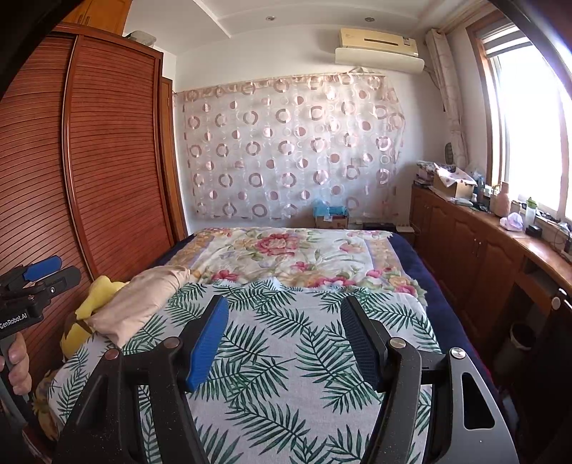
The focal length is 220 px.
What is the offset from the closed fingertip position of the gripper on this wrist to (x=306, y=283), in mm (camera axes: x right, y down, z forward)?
(107, 150, 906)

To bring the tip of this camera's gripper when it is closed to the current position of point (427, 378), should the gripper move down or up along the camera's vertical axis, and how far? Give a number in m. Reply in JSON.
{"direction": "down", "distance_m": 0.018}

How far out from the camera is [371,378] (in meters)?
0.072

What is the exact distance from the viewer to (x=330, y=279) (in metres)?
1.054

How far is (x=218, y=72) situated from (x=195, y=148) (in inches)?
34.21

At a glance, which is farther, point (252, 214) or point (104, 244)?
point (252, 214)

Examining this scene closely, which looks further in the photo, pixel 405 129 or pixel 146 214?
pixel 405 129

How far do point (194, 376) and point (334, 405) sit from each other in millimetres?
318

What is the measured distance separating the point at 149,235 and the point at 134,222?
0.505 feet

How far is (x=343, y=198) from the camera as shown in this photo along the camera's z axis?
2.097m

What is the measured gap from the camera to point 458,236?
1.197 meters

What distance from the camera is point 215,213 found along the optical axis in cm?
233.4

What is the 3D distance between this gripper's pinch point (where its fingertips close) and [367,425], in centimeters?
29.7

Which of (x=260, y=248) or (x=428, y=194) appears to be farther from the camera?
(x=428, y=194)

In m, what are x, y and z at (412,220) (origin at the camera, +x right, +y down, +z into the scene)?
(1.304, -0.243, 1.993)

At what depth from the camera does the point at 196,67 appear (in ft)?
5.467

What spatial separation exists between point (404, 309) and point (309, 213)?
1.796 meters

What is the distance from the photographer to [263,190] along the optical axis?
2.168m

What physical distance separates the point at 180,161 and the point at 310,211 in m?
1.508

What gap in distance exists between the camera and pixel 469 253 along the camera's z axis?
107.2 cm

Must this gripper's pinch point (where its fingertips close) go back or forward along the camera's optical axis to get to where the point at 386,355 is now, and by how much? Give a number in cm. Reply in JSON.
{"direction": "back", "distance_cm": 5.6}

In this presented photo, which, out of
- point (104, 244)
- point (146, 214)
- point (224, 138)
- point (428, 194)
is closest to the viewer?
point (104, 244)

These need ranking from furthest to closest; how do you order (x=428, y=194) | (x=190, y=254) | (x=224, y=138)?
(x=224, y=138) > (x=428, y=194) > (x=190, y=254)

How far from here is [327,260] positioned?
4.014 ft

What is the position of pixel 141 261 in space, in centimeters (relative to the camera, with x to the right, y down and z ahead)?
(-81.4, 10.0, 108.6)

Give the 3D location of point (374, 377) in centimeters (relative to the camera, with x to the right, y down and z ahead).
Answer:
(3.5, 5.1, 6.9)

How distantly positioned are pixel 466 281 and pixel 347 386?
134.8 cm
